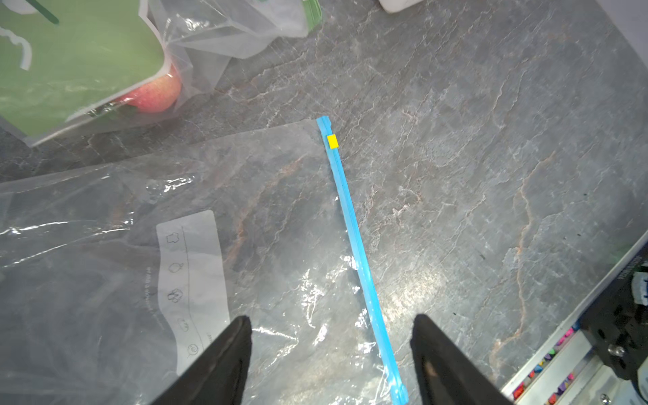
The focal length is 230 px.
Gripper needs to face the yellow slider at column 332, row 141. What's the shift across and up/down in centimetres?
right by 0.7, up by 2.9
Give me the side offset to the peach at column 157, row 92, measured from the fingertips. Use centimetres.
left by 14.6
Wrist camera view: which way, up or down, to aim the gripper at the peach at column 157, row 92?
up
Forward gap along the approach axis between gripper tips and the peach at column 157, row 92 in centimetres? Digits only.
15.1
What is the distance between the camera and the yellow slider at column 332, row 141 in centimetres? Digits only.
24.8
